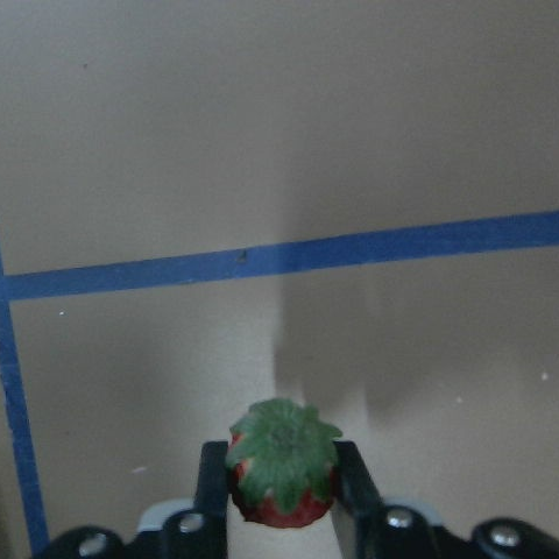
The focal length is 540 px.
**Determine whether the strawberry is within 0.6 inches of the end-effector fingertips. Reply YES or NO.**
NO

